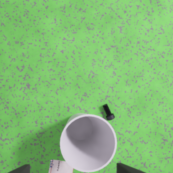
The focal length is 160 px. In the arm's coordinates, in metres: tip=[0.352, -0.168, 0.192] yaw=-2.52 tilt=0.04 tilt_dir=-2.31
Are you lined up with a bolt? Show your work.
Bolt: at (108, 113)
Going straight down, the gripper lands at: (66, 126)
Gap right in the picture ~ 0.094 m
Gap up in the picture ~ 0.019 m
Picture right, in the arm's axes = (cos(yaw), sin(yaw)) = (cos(-2.52), sin(-2.52)) = (-0.813, -0.582)
Picture up, in the arm's axes = (-sin(yaw), cos(yaw)) = (0.582, -0.813)
Move = gap right * picture right + gap up * picture up = 0.094 * (-0.813, -0.582) + 0.019 * (0.582, -0.813) = (-0.065, -0.070) m
Target = tip + move = (0.352, -0.168) + (-0.065, -0.070) = (0.287, -0.238) m
Distance to move = sqrt((-0.065)**2 + (-0.070)**2) = 0.096 m
Lined up (within 0.02 m)? 0.096 >= 0.02, so no
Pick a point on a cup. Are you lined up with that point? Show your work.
Cup: at (88, 142)
Going straight down, the gripper lands at: (66, 126)
Gap right in the picture ~ 0.045 m
Gap up in the picture ~ -0.041 m
Picture right, in the arm's axes = (cos(yaw), sin(yaw)) = (cos(-2.52), sin(-2.52)) = (-0.813, -0.582)
Picture up, in the arm's axes = (-sin(yaw), cos(yaw)) = (0.582, -0.813)
Move = gap right * picture right + gap up * picture up = 0.045 * (-0.813, -0.582) + (-0.041) * (0.582, -0.813) = (-0.060, 0.007) m
Target = tip + move = (0.352, -0.168) + (-0.060, 0.007) = (0.292, -0.161) m
Distance to move = sqrt((-0.060)**2 + 0.007**2) = 0.060 m
Lined up (within 0.02 m)? 0.060 >= 0.02, so no
